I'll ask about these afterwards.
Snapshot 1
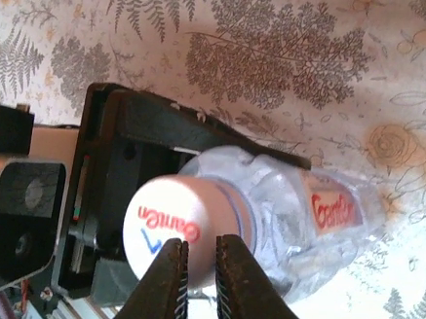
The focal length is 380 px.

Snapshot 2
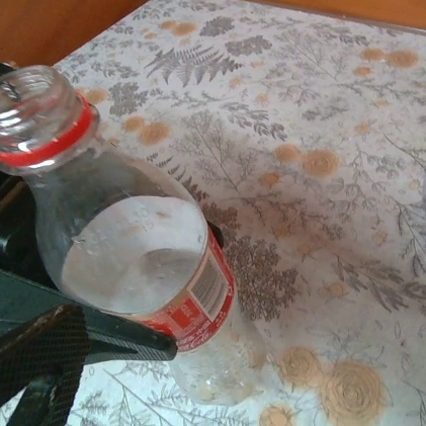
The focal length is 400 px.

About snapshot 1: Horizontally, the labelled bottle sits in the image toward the right.
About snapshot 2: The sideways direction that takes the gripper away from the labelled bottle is right.
